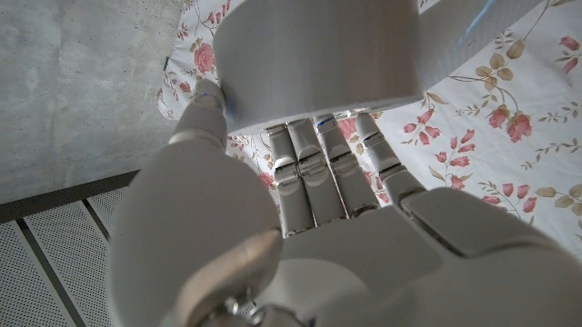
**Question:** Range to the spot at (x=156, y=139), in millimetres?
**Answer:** 1158

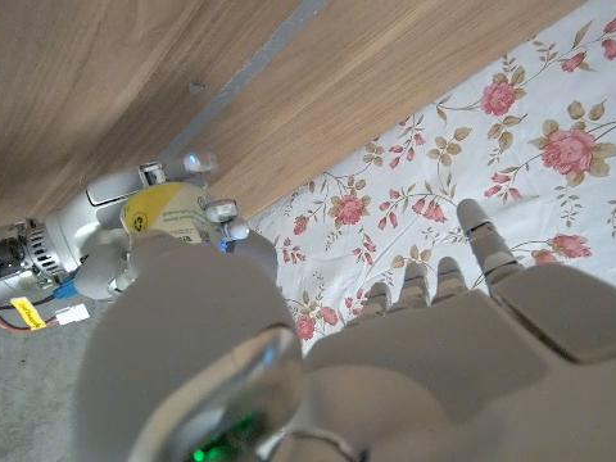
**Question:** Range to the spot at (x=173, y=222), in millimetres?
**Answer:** 206

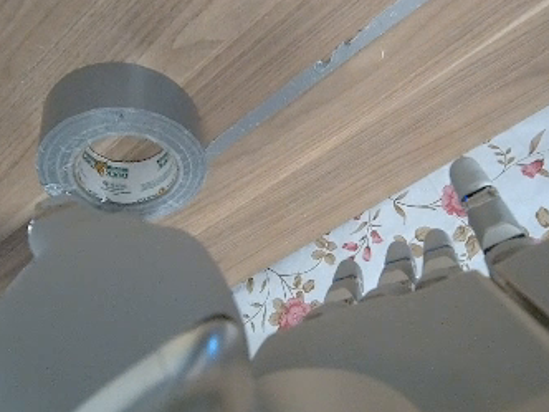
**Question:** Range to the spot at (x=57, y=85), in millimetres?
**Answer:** 280

